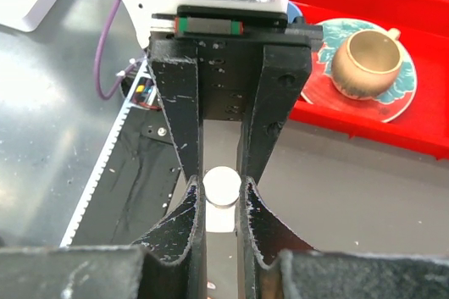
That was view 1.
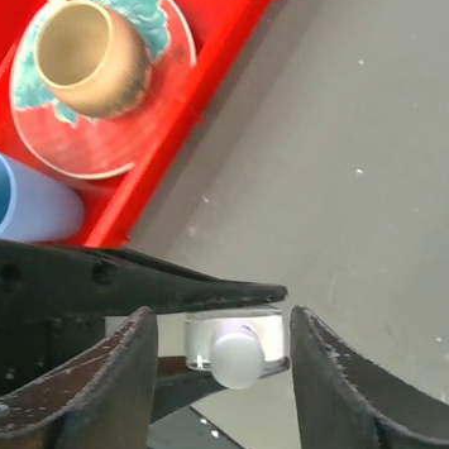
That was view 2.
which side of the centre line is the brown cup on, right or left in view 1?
right
